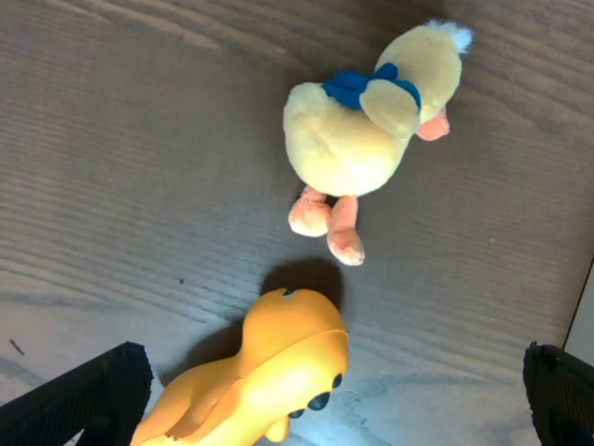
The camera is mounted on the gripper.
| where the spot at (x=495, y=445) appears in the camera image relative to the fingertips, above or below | below |
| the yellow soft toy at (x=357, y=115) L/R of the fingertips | right |
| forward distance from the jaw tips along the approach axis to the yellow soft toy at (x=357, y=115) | 0.139 metres |
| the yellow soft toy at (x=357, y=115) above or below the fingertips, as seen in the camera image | above |
